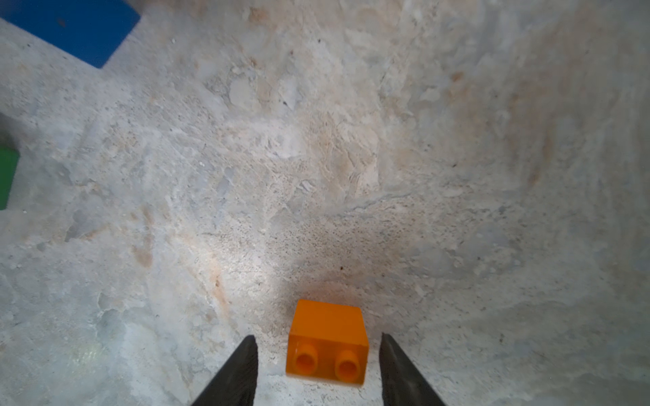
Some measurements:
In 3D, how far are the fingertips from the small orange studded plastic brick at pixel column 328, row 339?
0.8 centimeters
